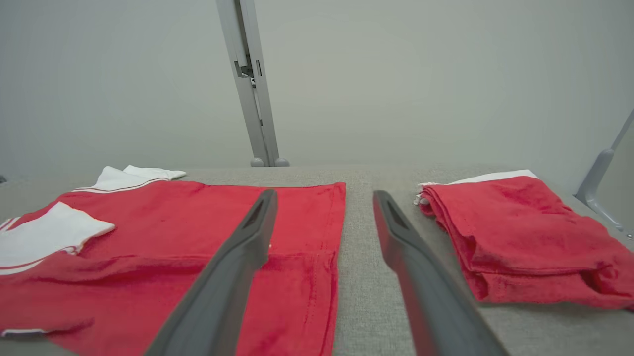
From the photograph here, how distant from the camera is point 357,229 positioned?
0.871ft

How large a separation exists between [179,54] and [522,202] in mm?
726

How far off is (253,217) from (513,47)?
0.719 m

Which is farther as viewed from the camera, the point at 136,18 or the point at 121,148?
the point at 121,148

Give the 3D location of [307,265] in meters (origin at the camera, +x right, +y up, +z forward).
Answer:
(-0.009, -0.080, 0.224)

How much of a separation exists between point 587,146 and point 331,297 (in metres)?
0.889

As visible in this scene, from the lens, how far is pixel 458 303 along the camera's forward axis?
61mm

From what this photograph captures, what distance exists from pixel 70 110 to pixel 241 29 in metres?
0.572

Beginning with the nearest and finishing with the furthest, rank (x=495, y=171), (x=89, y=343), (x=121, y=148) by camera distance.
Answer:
1. (x=89, y=343)
2. (x=495, y=171)
3. (x=121, y=148)

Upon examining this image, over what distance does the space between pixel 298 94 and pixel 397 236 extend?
1.957ft

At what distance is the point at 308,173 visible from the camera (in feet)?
1.266

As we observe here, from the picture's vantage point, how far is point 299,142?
27.39 inches

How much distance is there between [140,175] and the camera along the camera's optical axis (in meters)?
0.418

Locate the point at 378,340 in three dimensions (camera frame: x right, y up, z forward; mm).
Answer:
(43, -116, 173)

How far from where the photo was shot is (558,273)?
6.76 inches

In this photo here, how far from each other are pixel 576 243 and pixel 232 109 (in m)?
0.682

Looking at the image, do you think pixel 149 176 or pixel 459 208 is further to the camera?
pixel 149 176

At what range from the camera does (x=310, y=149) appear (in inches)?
27.76

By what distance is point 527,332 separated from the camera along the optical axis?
6.75 inches

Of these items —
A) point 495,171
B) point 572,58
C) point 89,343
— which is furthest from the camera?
point 572,58

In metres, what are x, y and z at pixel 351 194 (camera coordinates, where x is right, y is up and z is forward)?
(0.045, -0.022, 0.323)

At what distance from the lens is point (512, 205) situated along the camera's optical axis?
23.5 centimetres

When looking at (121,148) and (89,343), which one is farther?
(121,148)
